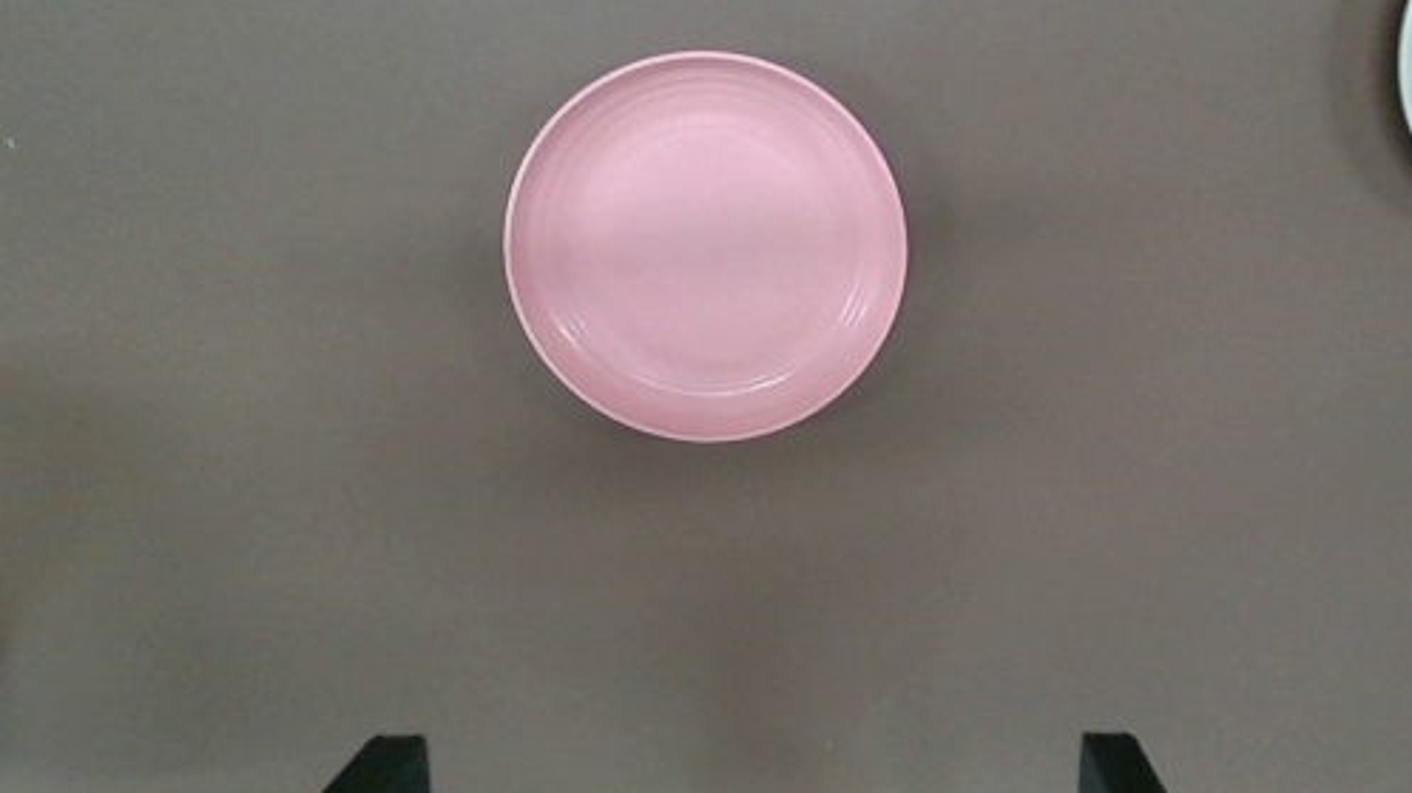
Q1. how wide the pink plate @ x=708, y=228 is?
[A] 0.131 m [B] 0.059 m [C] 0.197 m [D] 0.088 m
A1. C

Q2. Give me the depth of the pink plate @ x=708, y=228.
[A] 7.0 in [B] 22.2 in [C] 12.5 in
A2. B

